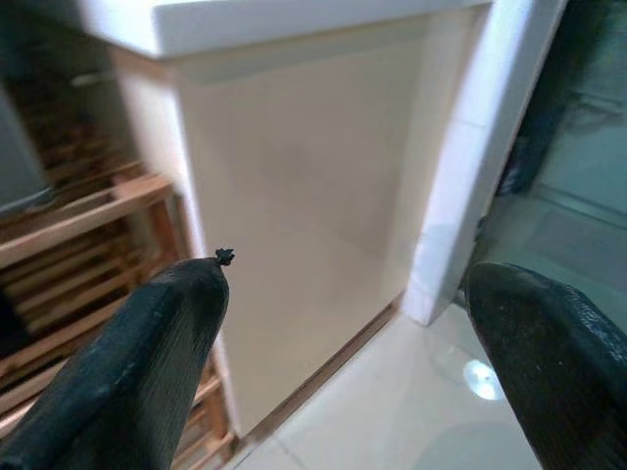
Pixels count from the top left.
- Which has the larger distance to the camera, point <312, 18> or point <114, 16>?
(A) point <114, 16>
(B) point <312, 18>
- (B)
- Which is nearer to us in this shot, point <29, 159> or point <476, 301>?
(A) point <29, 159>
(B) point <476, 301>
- (B)
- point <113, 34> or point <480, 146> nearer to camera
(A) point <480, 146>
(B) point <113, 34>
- (B)
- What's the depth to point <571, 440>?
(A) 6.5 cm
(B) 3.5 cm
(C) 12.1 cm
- (A)
